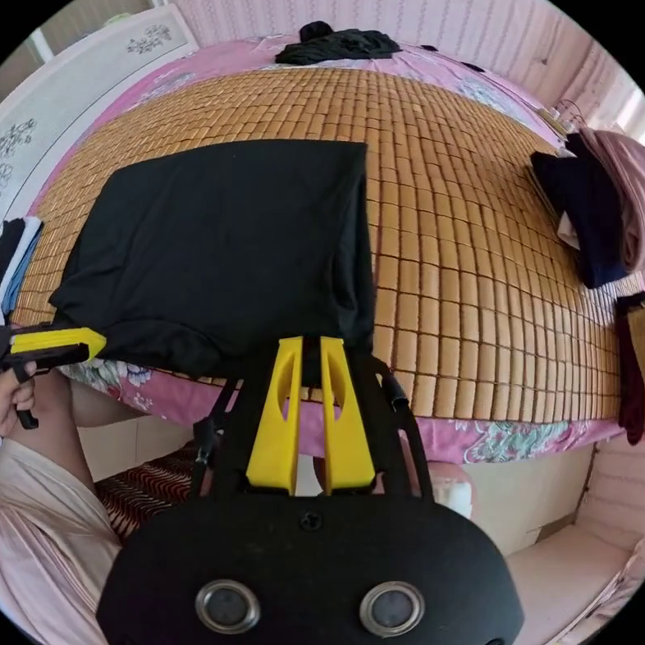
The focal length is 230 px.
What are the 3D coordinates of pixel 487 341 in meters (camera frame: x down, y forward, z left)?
(0.017, 0.209, -0.176)

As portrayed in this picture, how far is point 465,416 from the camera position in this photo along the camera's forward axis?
0.630 ft

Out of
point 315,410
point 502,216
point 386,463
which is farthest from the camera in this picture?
point 502,216

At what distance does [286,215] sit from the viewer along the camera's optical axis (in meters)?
0.23

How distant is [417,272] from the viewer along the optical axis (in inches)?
9.12

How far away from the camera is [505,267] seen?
236mm

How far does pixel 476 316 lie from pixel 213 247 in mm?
288

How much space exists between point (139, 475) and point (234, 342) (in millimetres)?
387

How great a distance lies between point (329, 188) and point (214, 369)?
0.23 metres

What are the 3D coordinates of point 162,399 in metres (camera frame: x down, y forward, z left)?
(0.084, 0.211, 0.181)

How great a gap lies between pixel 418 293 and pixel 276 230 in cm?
15.8

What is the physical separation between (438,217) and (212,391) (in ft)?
1.07

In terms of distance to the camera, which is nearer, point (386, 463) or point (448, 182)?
point (386, 463)

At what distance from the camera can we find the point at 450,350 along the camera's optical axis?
0.21m

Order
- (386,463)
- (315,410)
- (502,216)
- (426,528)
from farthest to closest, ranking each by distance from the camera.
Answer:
(502,216)
(315,410)
(386,463)
(426,528)

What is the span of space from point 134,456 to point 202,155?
1.06 metres

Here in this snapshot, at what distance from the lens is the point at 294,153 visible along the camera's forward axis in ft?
0.85

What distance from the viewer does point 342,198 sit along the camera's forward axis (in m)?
0.23

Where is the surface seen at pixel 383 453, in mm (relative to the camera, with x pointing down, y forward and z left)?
(40, 62, -19)

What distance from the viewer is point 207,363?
19.0 cm

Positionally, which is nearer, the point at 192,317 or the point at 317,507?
the point at 317,507

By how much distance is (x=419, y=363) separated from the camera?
0.20 metres

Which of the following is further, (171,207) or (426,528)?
(171,207)
